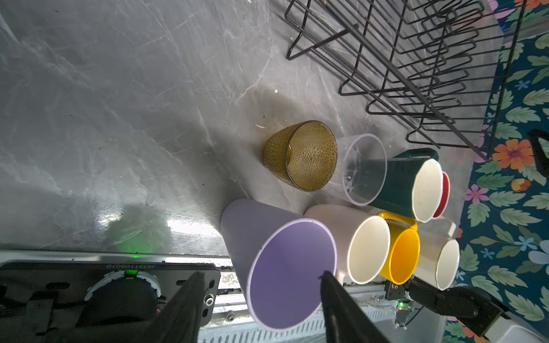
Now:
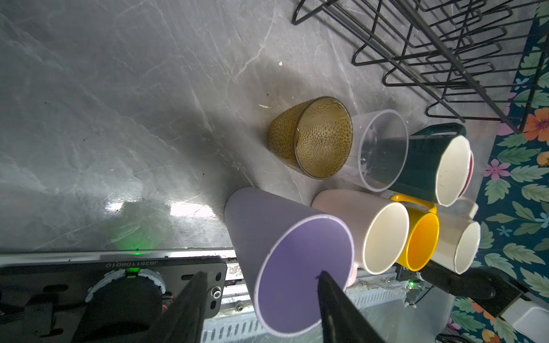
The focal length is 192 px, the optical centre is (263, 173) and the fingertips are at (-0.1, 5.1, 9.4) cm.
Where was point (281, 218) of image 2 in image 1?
[272, 221]
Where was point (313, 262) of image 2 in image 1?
[300, 266]
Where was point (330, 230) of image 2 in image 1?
[314, 234]
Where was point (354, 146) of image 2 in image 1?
[339, 164]
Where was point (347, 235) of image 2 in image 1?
[330, 239]
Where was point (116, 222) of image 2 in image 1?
[120, 225]
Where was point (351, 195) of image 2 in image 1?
[338, 209]
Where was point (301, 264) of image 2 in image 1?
[290, 269]
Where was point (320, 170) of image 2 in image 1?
[309, 184]
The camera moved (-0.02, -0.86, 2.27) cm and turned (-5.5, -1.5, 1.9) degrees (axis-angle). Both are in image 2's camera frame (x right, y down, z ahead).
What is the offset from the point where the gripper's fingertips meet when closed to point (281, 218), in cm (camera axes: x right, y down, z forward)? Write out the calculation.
Same point in image 1: (272, 221)
Lens distortion: small
Corrected for the turn = (272, 221) rotated by (5.5, 1.5, -1.9) degrees = (278, 201)
Disparity in y = 201 - 218 = -17 px
Pixels from centre = 201 - 173 = 28 px
Depth = (focal length · move down - pixels from centre · move ahead) / disparity = (192 · (-0.86) - 28 · 2.27) / (-17) = (-165.12 - 63.56) / (-17) = -228.68 / (-17) = 13.5 cm
Right of the camera ≈ 1.3 cm
Down from the camera ≈ 3.0 cm
Offset = (right, down, depth) - fingertips = (1.3, 3.0, 13.5) - (-0.1, 5.1, 9.4) = (1.4, -2.1, 4.1) cm
Would closing now pinch that exact spot? no
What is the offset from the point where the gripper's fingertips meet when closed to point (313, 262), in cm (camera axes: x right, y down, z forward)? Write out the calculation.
Same point in image 1: (300, 266)
Lens distortion: small
Corrected for the turn = (300, 266) rotated by (5.5, 1.5, -1.9) degrees = (306, 243)
Disparity in y = 243 - 262 = -19 px
Pixels from centre = 243 - 173 = 70 px
Depth = (focal length · move down - pixels from centre · move ahead) / disparity = (192 · (-0.86) - 70 · 2.27) / (-19) = (-165.12 - 158.9) / (-19) = -324.02 / (-19) = 17.1 cm
Right of the camera ≈ 4.4 cm
Down from the camera ≈ 7.4 cm
Offset = (right, down, depth) - fingertips = (4.4, 7.4, 17.1) - (-0.1, 5.1, 9.4) = (4.5, 2.3, 7.7) cm
Would closing now pinch that exact spot? no
